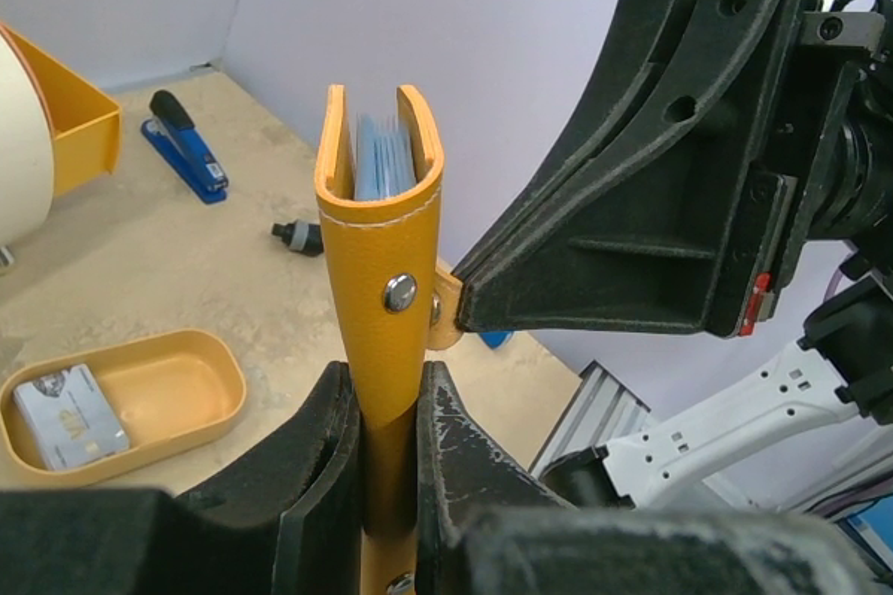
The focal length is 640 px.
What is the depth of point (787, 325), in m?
0.728
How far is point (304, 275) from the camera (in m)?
0.767
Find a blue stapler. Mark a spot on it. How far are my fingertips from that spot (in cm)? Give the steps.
Where the fingertips would meet: at (396, 375), depth: about 14.8 cm
Blue stapler: at (167, 130), depth: about 77.5 cm
Ahead = object depth - fingertip depth = 77.5 - 14.8 = 62.7 cm
Right of the fingertips: about -31.1 cm
Down from the fingertips: about -19.1 cm
Distance = sqrt(ahead^2 + right^2 + down^2) = sqrt(62.7^2 + (-31.1)^2 + (-19.1)^2) = 72.5 cm
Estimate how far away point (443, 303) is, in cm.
16.2
